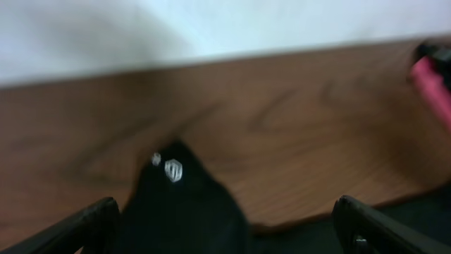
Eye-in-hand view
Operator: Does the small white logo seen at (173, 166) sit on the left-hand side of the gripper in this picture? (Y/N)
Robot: Y.
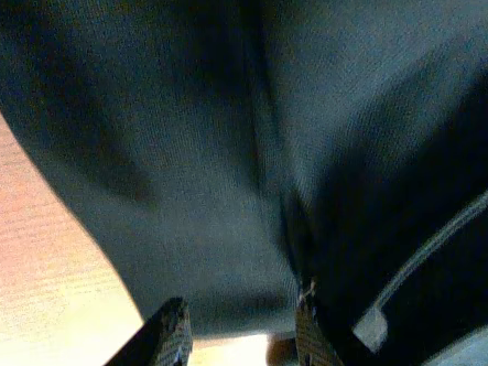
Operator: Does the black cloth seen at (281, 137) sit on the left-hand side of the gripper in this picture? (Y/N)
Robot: N.
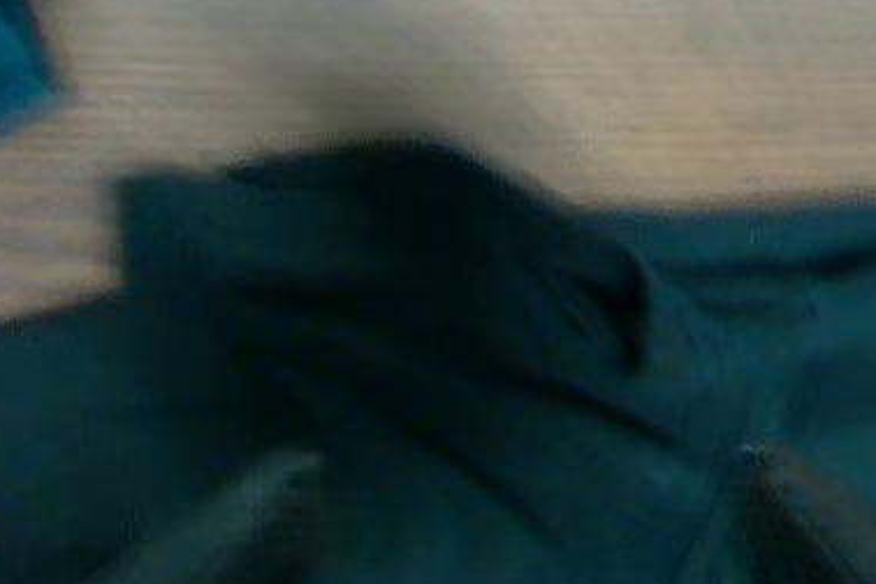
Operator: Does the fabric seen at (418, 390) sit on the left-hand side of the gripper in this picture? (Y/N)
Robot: Y.
